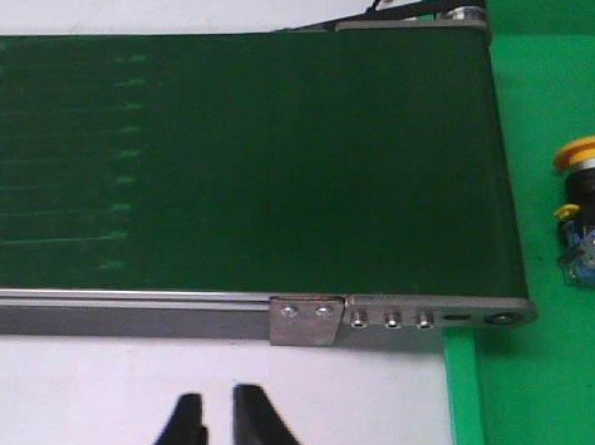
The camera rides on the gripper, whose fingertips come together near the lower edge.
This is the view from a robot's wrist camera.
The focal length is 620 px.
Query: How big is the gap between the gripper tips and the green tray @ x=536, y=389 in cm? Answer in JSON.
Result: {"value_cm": 25.2}
